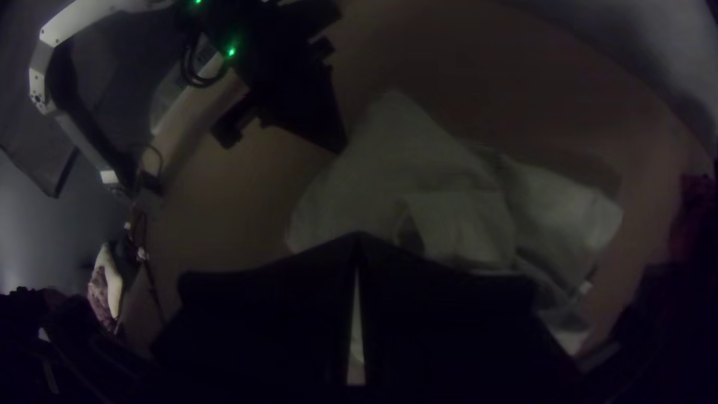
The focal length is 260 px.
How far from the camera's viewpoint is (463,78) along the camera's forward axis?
27.0cm

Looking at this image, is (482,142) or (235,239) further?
(235,239)

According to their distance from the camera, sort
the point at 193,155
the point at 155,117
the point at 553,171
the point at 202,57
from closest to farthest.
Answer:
the point at 553,171, the point at 193,155, the point at 155,117, the point at 202,57

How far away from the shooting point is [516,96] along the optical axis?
0.773 feet

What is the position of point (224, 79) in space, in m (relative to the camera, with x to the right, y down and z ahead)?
(-0.308, -0.209, 0.499)

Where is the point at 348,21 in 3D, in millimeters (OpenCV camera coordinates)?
(-19, -270, 406)

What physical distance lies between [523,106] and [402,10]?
0.27 meters

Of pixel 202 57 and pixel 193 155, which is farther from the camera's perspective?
pixel 202 57

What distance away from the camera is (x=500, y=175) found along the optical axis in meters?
0.18

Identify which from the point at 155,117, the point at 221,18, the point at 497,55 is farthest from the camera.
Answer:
the point at 155,117

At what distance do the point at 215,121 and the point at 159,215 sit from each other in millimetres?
227

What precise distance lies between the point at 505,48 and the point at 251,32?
29.4 centimetres

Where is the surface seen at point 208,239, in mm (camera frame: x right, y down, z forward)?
(-218, 98, 315)

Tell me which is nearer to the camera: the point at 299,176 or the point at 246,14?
the point at 246,14

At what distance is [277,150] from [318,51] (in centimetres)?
14.4

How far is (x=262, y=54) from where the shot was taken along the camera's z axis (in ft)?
0.56

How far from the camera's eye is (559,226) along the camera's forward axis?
0.542ft

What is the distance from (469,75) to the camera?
0.881 ft

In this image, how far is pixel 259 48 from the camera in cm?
16.8

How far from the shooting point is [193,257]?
0.32m

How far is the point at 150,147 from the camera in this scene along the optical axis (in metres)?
0.56

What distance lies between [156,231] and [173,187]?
0.329 ft
